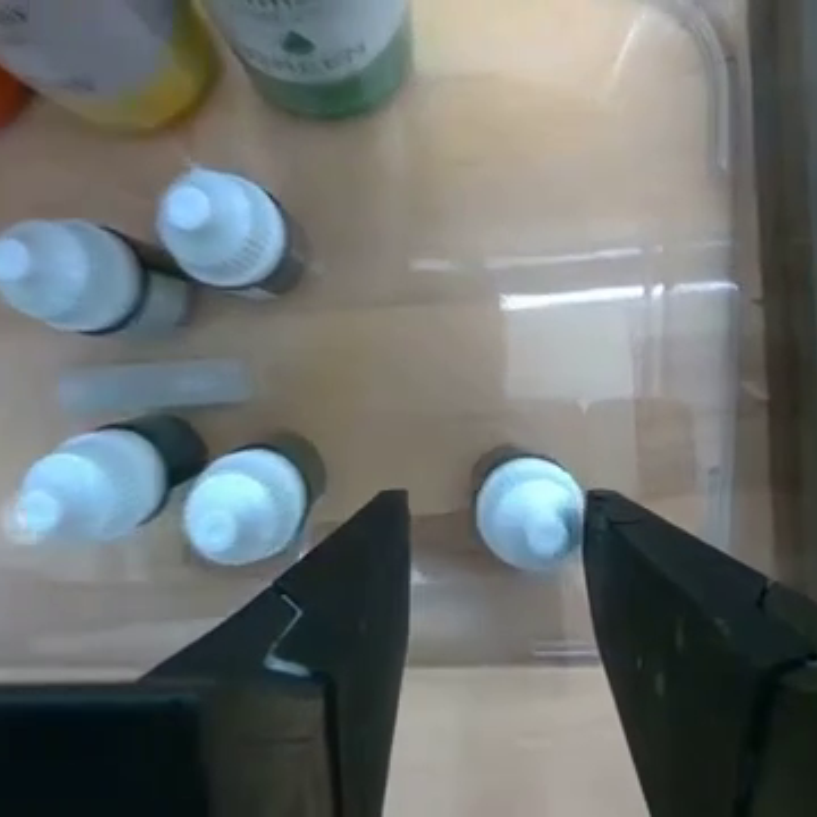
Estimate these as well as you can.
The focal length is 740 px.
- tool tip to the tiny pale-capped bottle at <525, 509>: 0.010 metres
